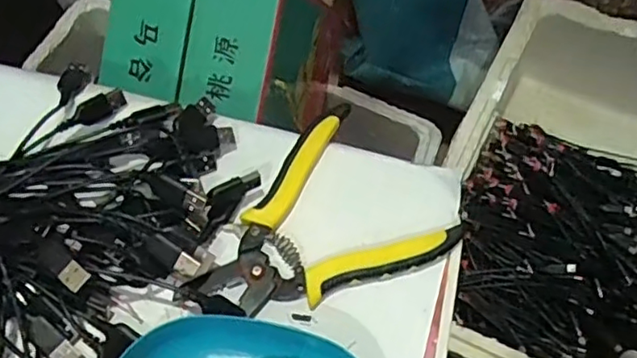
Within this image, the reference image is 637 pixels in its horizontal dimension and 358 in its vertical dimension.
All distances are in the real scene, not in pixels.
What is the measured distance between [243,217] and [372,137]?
43.2cm

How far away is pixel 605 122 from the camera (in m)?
0.842

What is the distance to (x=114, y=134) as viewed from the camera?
15.69 inches

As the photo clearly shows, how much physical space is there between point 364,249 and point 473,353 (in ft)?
0.903

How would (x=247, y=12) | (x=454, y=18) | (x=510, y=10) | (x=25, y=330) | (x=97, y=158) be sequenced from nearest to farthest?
(x=25, y=330), (x=97, y=158), (x=247, y=12), (x=510, y=10), (x=454, y=18)

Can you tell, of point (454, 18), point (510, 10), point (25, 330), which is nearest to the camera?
point (25, 330)

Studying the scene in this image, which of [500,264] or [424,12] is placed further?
[424,12]

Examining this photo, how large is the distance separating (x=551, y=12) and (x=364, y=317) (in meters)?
0.520

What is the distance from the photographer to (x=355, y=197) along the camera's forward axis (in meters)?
0.398

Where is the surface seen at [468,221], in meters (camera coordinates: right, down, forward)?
(0.144, 0.041, 0.606)

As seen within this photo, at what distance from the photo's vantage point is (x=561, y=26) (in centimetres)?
74.4

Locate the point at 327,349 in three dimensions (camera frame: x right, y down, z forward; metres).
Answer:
(0.005, 0.089, 0.328)

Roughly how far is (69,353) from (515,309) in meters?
0.417

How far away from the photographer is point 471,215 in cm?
60.6

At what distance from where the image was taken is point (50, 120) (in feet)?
1.341

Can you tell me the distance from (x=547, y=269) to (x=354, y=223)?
0.278m

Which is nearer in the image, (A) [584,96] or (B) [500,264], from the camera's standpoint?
(B) [500,264]

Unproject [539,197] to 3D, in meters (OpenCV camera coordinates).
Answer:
(0.211, 0.017, 0.603)

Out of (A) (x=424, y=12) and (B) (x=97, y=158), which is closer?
(B) (x=97, y=158)

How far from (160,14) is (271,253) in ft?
0.985

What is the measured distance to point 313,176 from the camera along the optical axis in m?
0.396

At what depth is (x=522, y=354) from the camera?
0.581m

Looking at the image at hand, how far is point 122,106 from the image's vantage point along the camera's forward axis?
1.367 ft
